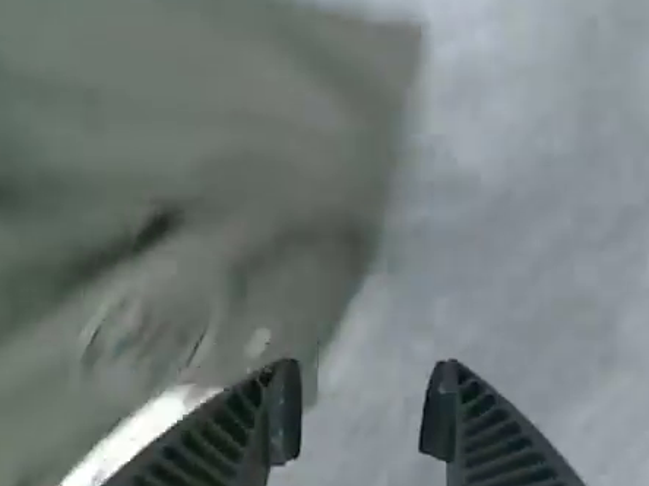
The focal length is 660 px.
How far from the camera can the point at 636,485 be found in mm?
191

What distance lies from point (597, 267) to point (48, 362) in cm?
14.5

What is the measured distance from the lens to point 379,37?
164 mm

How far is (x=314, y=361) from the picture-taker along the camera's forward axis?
174 millimetres

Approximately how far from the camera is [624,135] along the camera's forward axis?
0.176 metres

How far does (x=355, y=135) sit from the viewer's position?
0.549ft

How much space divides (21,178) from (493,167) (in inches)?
4.58

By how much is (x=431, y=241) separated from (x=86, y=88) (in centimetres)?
9.2

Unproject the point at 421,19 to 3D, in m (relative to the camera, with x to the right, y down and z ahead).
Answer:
(0.024, -0.055, 0.165)

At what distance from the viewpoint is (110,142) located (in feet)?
0.526

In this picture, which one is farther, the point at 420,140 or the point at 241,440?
the point at 420,140

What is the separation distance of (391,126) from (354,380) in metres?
0.067

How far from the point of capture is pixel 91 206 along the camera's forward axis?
162 mm

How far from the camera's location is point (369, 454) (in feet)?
0.587

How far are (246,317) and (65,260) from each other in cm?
4.6

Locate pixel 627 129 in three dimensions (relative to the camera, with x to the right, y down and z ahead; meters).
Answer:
(0.080, -0.030, 0.176)

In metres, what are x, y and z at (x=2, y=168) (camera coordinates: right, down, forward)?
(-0.075, -0.017, 0.158)

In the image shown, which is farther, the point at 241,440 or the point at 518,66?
the point at 518,66

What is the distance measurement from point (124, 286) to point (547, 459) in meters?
0.108

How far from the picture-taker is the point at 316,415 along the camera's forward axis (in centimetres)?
17.6

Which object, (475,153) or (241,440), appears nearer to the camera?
(241,440)
